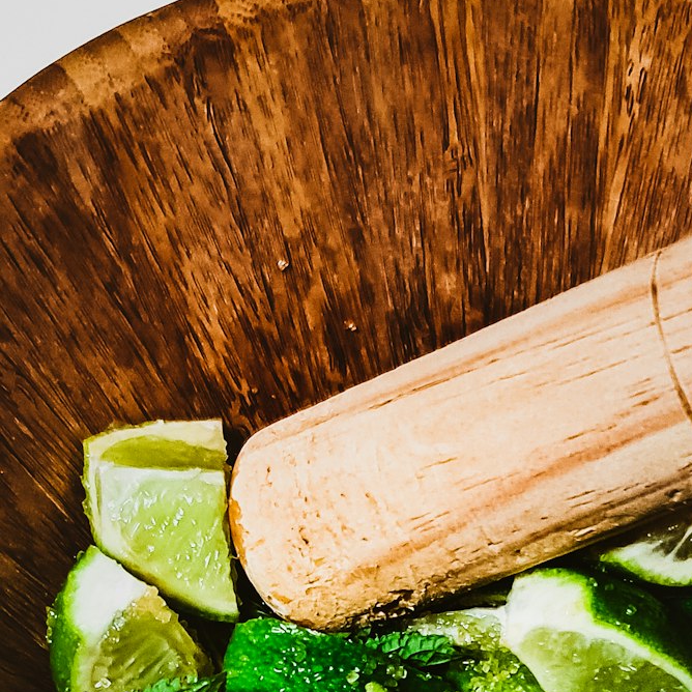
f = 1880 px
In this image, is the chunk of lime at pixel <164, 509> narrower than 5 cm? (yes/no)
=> yes
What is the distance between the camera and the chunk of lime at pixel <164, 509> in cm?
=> about 36.2 cm
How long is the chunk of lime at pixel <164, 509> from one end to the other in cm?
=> about 4.1 cm
